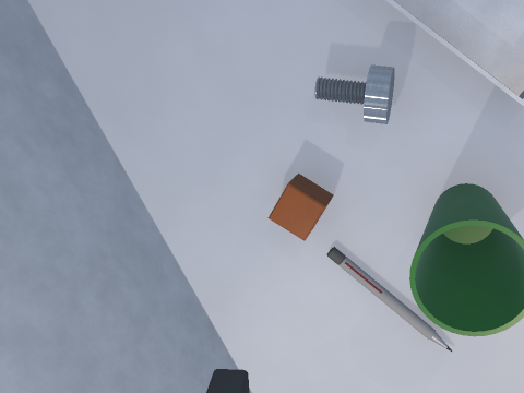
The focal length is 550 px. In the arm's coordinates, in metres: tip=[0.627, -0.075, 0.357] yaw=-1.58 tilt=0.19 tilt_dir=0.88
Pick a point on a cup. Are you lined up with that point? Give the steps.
Cup: pixel (473, 265)
Where the gripper would land: (434, 126)
Gap right in the picture ~ 0.032 m
Gap up in the picture ~ -0.088 m
Picture right, in the arm's axes = (cos(yaw), sin(yaw)) = (cos(-1.58), sin(-1.58)) = (-0.009, -1.000)
Picture up, in the arm's axes = (-sin(yaw), cos(yaw)) = (1.000, -0.009)
Move = gap right * picture right + gap up * picture up = 0.032 * (-0.009, -1.000) + (-0.088) * (1.000, -0.009) = (-0.088, -0.031) m
Goal = tip + move = (0.627, -0.075) + (-0.088, -0.031) = (0.539, -0.106) m
Length of the move = sqrt((-0.088)**2 + (-0.031)**2) = 0.093 m
Lined up (within 0.02 m)? 0.093 >= 0.02, so no
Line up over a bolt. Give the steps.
Bolt: pixel (362, 93)
Where the gripper would land: (434, 126)
Gap right in the picture ~ -0.048 m
Gap up in the picture ~ 0.025 m
Picture right, in the arm's axes = (cos(yaw), sin(yaw)) = (cos(-1.58), sin(-1.58)) = (-0.009, -1.000)
Picture up, in the arm's axes = (-sin(yaw), cos(yaw)) = (1.000, -0.009)
Move = gap right * picture right + gap up * picture up = -0.048 * (-0.009, -1.000) + 0.025 * (1.000, -0.009) = (0.025, 0.048) m
Goal = tip + move = (0.627, -0.075) + (0.025, 0.048) = (0.652, -0.027) m
Length of the move = sqrt(0.025**2 + 0.048**2) = 0.054 m
Lined up to begin with (within 0.02 m)? 0.054 >= 0.02, so no
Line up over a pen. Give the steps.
Pen: pixel (385, 296)
Where the gripper would land: (434, 126)
Gap right in the picture ~ -0.029 m
Gap up in the picture ~ -0.132 m
Picture right, in the arm's axes = (cos(yaw), sin(yaw)) = (cos(-1.58), sin(-1.58)) = (-0.009, -1.000)
Picture up, in the arm's axes = (-sin(yaw), cos(yaw)) = (1.000, -0.009)
Move = gap right * picture right + gap up * picture up = -0.029 * (-0.009, -1.000) + (-0.132) * (1.000, -0.009) = (-0.132, 0.030) m
Goal = tip + move = (0.627, -0.075) + (-0.132, 0.030) = (0.495, -0.045) m
Length of the move = sqrt((-0.132)**2 + 0.030**2) = 0.135 m
Lined up to begin with (within 0.02 m)? 0.135 >= 0.02, so no
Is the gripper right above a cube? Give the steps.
Cube: pixel (300, 206)
Where the gripper would land: (434, 126)
Gap right in the picture ~ -0.090 m
Gap up in the picture ~ -0.057 m
Picture right, in the arm's axes = (cos(yaw), sin(yaw)) = (cos(-1.58), sin(-1.58)) = (-0.009, -1.000)
Picture up, in the arm's axes = (-sin(yaw), cos(yaw)) = (1.000, -0.009)
Move = gap right * picture right + gap up * picture up = -0.090 * (-0.009, -1.000) + (-0.057) * (1.000, -0.009) = (-0.056, 0.091) m
Goal = tip + move = (0.627, -0.075) + (-0.056, 0.091) = (0.571, 0.016) m
Length of the move = sqrt((-0.056)**2 + 0.091**2) = 0.107 m
Lined up (within 0.02 m)? 0.107 >= 0.02, so no
